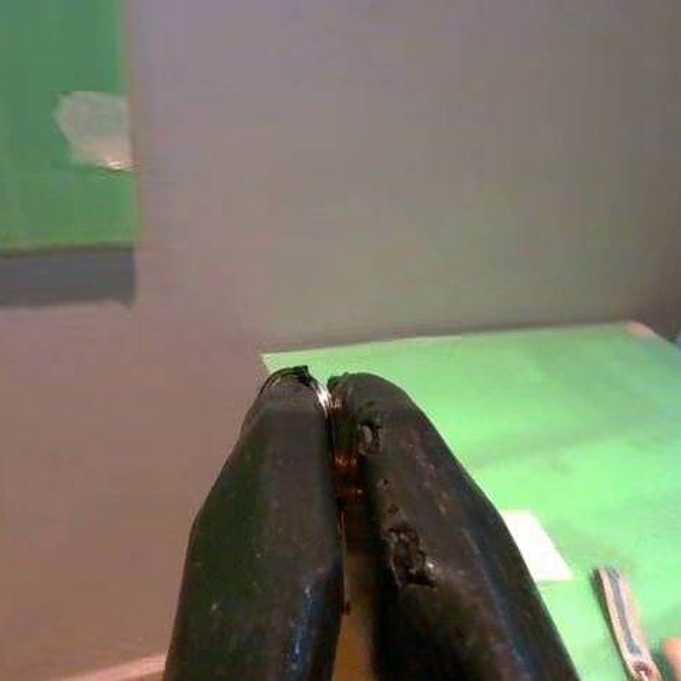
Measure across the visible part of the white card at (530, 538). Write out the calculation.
Real span ≈ 5.1 cm
Opposite edges: (513, 510), (556, 581)
Span in the image = sqrt((556 - 513)^2 + (581 - 510)^2) = 83 px
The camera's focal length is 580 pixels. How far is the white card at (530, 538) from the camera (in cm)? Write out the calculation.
Depth = focal length * real span / span in the image = 580 * 5.1 / 83 = 35.6 cm
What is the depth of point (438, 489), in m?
0.063
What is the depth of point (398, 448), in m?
0.067
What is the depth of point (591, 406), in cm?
50.6
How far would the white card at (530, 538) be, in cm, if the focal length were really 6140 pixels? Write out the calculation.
Depth = focal length * real span / span in the image = 6140 * 5.1 / 83 = 377.3 cm
